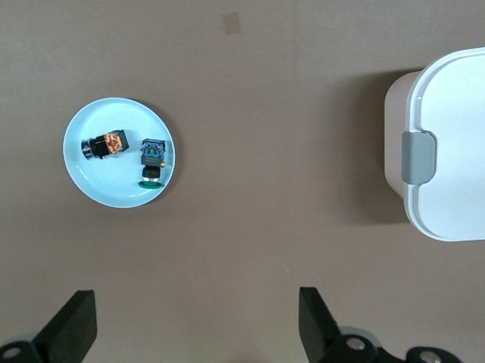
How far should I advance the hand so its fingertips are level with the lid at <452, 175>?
Estimated 25.0 centimeters.
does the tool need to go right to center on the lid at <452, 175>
Yes.
